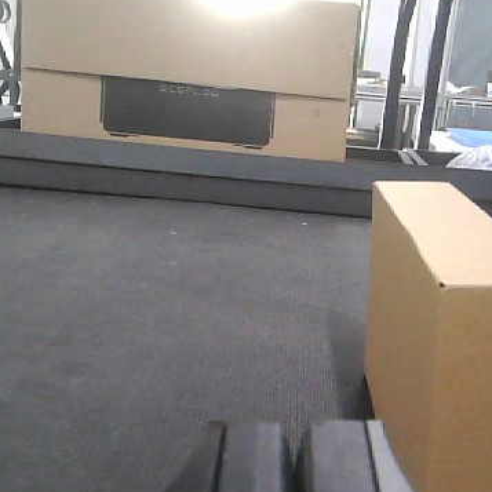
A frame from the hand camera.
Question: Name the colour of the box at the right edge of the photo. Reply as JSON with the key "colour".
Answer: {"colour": "brown"}

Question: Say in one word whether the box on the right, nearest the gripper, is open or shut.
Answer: Shut

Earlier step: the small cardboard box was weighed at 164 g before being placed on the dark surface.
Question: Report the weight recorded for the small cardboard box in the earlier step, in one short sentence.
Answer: The small cardboard box was weighed at 164 g.

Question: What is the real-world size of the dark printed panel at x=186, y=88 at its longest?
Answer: around 24.9cm

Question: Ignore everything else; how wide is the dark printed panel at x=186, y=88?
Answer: around 7.4cm

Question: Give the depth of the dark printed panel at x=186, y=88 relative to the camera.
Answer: around 98.2cm

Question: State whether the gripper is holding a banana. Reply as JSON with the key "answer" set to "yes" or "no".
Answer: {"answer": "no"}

